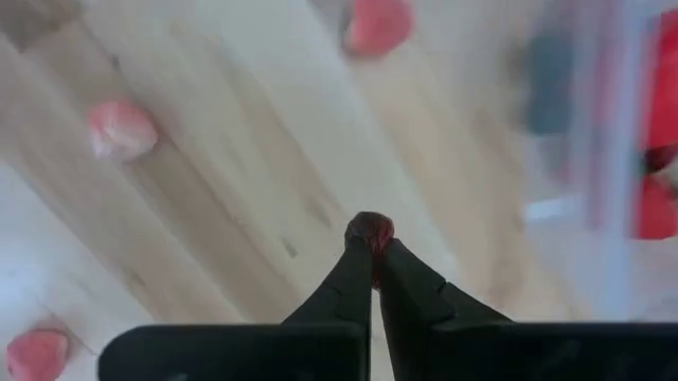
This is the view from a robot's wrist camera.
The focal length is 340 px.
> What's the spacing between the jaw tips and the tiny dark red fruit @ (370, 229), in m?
0.007 m from the fingertips.
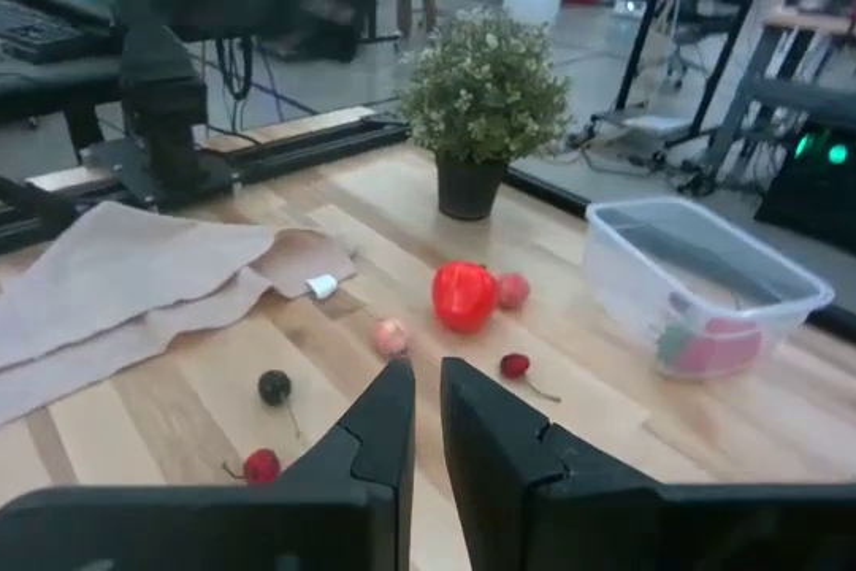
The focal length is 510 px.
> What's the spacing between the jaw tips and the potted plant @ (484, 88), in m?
0.437 m from the fingertips.
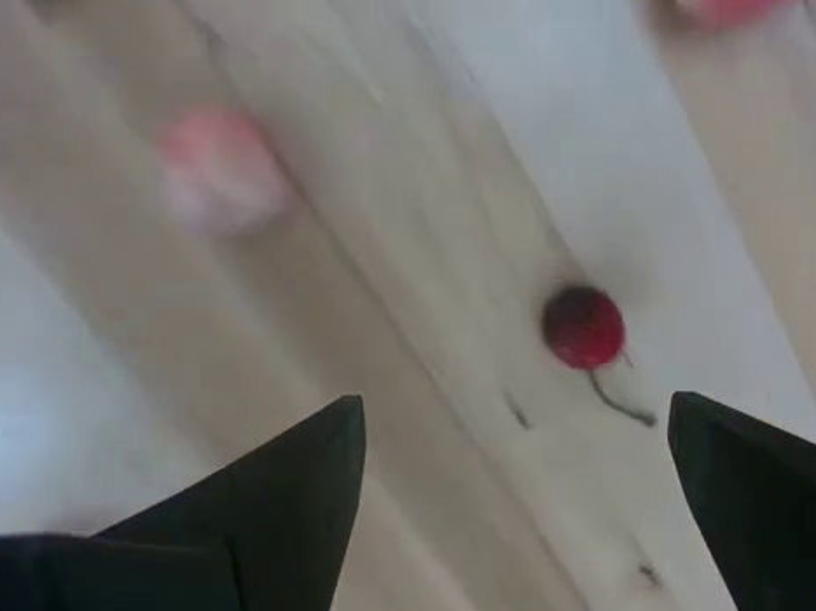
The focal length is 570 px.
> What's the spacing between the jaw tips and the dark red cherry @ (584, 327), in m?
0.050 m from the fingertips.
